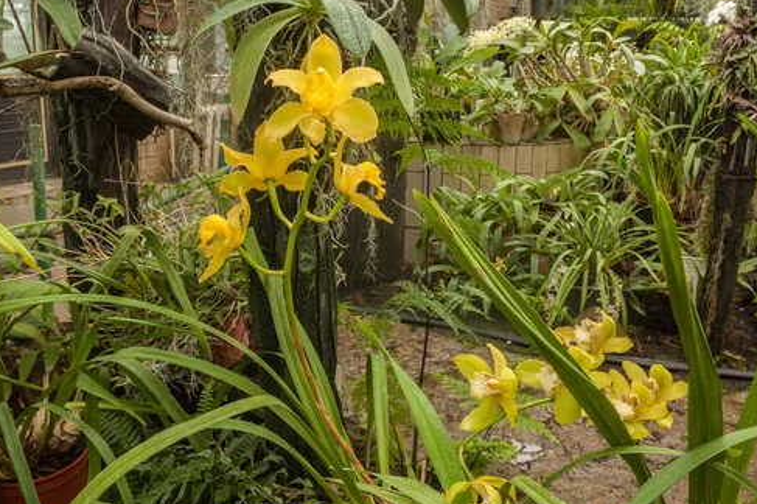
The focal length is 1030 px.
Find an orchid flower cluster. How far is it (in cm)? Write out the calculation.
Pixel: (317, 136)
Opposite edges: (202, 279), (367, 67)
Span in the image = √((367 - 202)² + (279 - 67)²) = 269 px
True span ≈ 38.4 cm
Distance = focal length × true span / span in the image = 1030 × 38.4 / 269 = 147.0 cm
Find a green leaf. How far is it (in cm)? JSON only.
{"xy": [148, 453], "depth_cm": 145.1}
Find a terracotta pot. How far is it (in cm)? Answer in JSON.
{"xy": [45, 490], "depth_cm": 187.3}
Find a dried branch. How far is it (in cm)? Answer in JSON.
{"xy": [103, 86], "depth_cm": 236.5}
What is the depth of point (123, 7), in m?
2.796
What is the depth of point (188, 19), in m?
2.527
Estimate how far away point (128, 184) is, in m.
2.796
